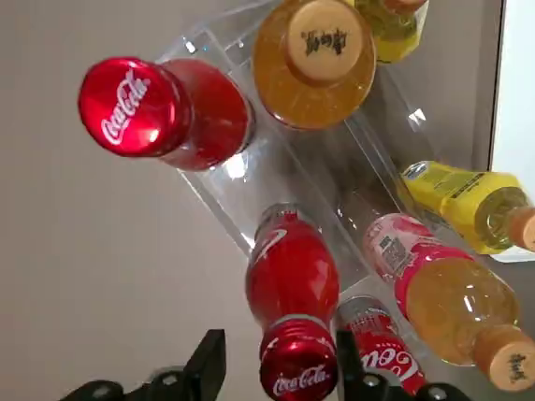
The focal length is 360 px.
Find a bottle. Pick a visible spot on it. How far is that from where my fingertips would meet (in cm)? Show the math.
Where the fingertips would meet: at (281, 347), depth: about 15.6 cm
Bottle: at (314, 53), depth: about 13.7 cm
Forward = object depth - fingertip depth = 13.7 - 15.6 = -1.9 cm
Right of the fingertips: about 1.3 cm
Down from the fingertips: about -11.7 cm
Straight-line distance = sqrt(forward^2 + right^2 + down^2) = sqrt((-1.9)^2 + 1.3^2 + (-11.7)^2) = 11.9 cm
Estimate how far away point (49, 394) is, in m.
0.495
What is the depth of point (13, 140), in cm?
40.9
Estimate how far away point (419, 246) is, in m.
0.284
